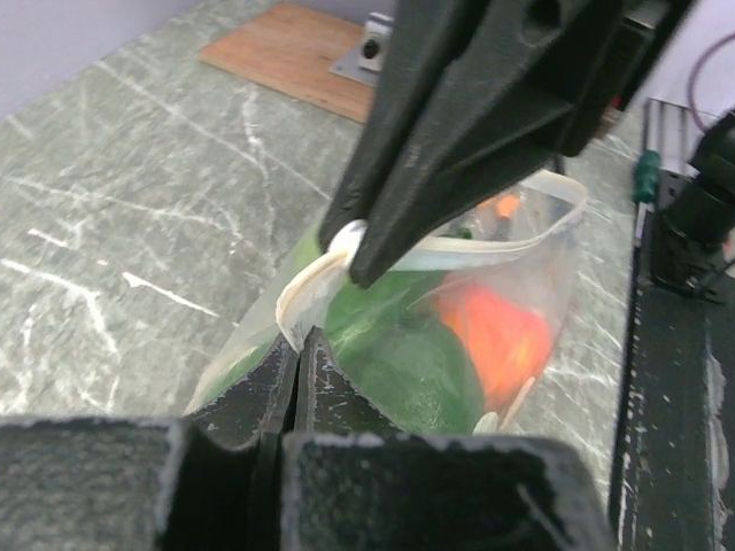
point (478, 173) depth from viewpoint: 0.157 m
point (558, 114) depth from viewpoint: 0.144 m
point (386, 482) depth from viewpoint: 0.032 m
point (190, 31) depth from viewpoint: 0.720 m
point (237, 414) depth from viewpoint: 0.080 m
point (348, 107) depth from viewpoint: 0.631 m
point (710, 147) distance to camera: 0.482 m
